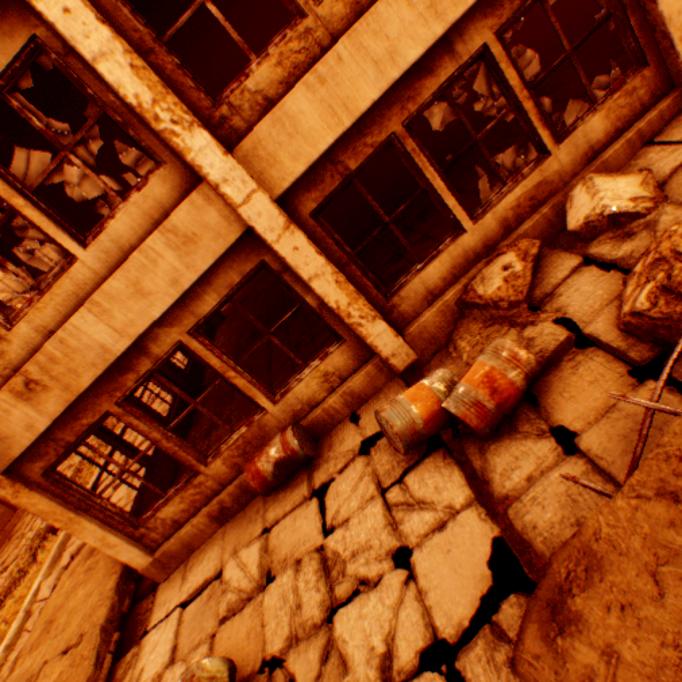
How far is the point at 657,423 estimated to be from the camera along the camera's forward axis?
3189mm

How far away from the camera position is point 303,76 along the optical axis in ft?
15.3

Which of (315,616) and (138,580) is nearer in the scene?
(315,616)

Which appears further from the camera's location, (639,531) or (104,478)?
(104,478)

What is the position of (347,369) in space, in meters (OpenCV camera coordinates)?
(0.10, 0.40, 6.08)

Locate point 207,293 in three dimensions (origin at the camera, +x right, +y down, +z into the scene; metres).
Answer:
(-1.65, -0.59, 5.36)

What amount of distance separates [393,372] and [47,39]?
525 cm

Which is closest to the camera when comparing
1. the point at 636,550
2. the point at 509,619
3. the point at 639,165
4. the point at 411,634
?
the point at 636,550

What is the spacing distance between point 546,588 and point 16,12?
20.7 ft

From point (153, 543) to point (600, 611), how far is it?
642 centimetres

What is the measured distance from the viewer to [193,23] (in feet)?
30.0

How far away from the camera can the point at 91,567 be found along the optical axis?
25.3 ft

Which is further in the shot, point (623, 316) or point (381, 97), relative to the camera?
point (381, 97)

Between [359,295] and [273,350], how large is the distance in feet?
14.2

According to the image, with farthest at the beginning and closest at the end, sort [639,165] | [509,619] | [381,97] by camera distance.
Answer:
[639,165] > [381,97] > [509,619]

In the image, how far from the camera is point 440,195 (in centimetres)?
538

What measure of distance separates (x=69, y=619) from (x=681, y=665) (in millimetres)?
8245

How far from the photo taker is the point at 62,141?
28.1ft

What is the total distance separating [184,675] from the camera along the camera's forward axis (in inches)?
149

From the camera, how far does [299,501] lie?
5604 millimetres

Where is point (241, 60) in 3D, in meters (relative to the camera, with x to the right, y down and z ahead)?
(-2.51, -7.05, 10.84)

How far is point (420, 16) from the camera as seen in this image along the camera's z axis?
4524 mm

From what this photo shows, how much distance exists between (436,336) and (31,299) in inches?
200
